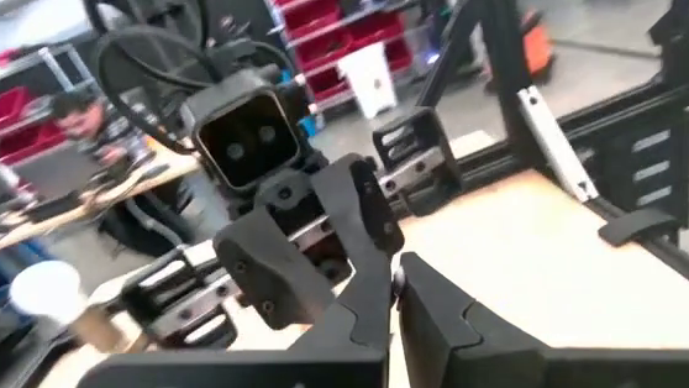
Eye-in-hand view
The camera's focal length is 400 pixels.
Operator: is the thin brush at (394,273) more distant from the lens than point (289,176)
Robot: no
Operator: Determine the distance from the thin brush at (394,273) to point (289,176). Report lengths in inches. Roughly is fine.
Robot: 5 in
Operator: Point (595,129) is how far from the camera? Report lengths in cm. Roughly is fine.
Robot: 50 cm
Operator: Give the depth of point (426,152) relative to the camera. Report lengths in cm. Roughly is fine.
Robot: 22 cm
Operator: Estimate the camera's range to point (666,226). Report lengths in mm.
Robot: 349 mm
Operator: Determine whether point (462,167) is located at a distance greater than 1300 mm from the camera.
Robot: no
